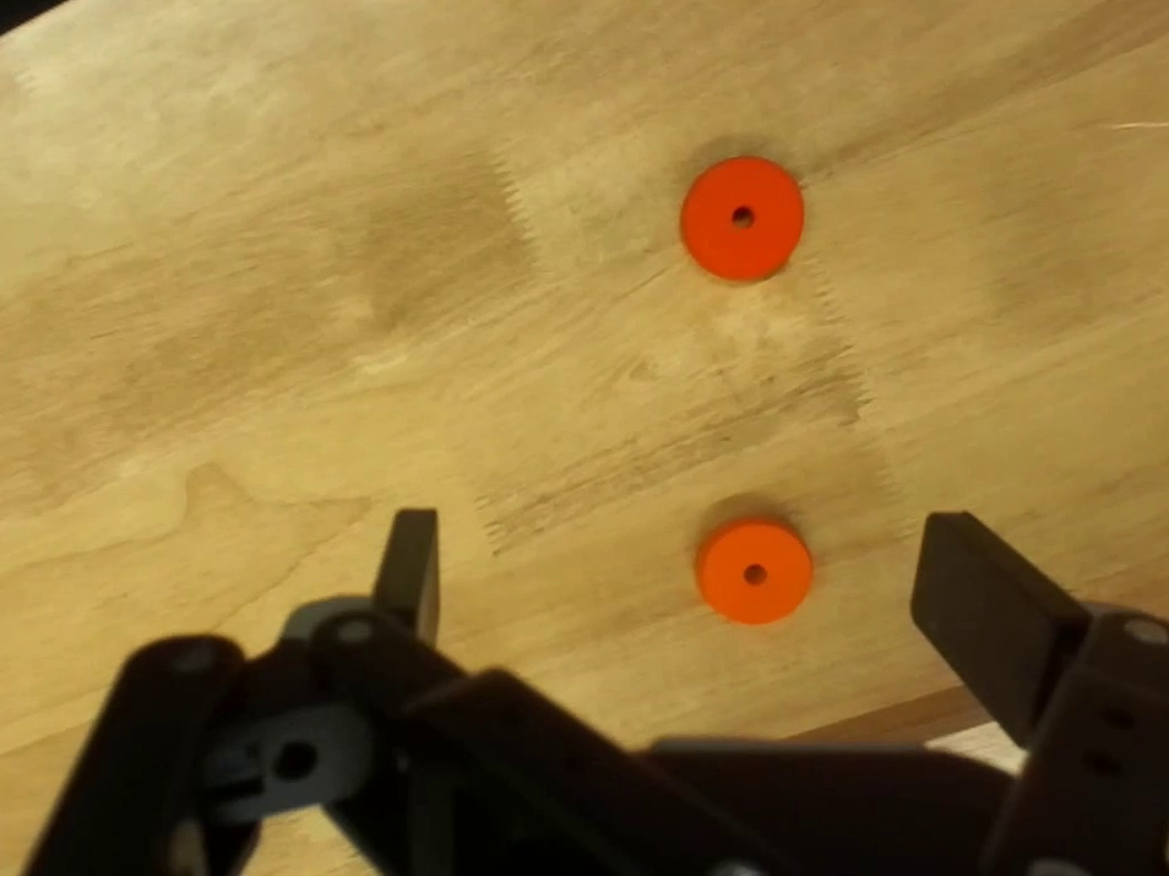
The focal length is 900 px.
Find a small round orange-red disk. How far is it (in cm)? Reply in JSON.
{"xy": [741, 216], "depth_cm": 28.0}
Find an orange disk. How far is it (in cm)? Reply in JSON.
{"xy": [752, 559], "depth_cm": 28.9}
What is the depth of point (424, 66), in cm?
28.3
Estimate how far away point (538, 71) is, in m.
0.280
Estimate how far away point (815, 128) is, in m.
0.276
